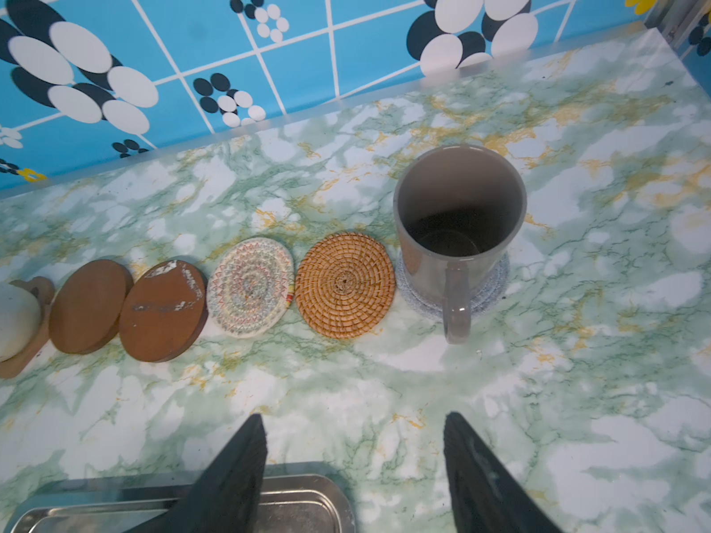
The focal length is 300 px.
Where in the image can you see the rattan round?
(344, 283)

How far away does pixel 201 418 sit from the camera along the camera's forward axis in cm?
29.7

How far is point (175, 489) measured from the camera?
0.904 ft

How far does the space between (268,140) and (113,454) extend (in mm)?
377

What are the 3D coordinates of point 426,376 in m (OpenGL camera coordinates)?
(0.064, -0.092, -0.269)

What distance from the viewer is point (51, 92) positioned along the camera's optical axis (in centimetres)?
38.6

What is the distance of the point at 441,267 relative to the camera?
7.38 inches

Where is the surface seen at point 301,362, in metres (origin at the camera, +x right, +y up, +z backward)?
(-0.052, -0.088, -0.296)

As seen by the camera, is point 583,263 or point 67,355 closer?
point 583,263

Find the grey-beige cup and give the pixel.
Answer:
(456,221)

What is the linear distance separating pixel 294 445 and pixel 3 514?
0.316 m

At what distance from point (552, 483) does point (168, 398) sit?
1.157 ft

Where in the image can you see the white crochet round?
(249, 288)

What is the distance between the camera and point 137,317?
338mm

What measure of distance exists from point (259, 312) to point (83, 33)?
36.3 cm

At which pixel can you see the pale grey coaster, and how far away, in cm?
[489, 296], 27.5 cm

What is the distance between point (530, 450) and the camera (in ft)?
0.779

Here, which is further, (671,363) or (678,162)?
(678,162)

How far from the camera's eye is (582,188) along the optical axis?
0.972 feet

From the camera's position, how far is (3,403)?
13.83 inches

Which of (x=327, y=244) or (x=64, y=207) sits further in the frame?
(x=64, y=207)

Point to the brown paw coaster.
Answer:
(42, 286)
